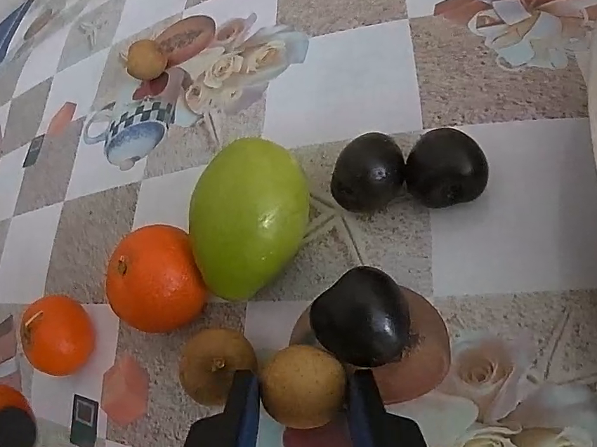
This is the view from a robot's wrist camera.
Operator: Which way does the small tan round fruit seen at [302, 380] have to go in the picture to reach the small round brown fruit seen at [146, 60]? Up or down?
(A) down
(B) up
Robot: (B)
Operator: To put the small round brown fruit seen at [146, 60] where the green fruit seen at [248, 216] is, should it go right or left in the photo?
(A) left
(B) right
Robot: (B)
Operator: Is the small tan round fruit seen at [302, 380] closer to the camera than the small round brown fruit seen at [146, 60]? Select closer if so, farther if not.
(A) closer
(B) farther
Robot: (A)
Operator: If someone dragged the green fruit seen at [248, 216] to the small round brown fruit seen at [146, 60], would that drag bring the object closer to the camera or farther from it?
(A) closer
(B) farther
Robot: (B)
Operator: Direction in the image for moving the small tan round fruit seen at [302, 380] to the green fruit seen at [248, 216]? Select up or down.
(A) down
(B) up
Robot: (B)
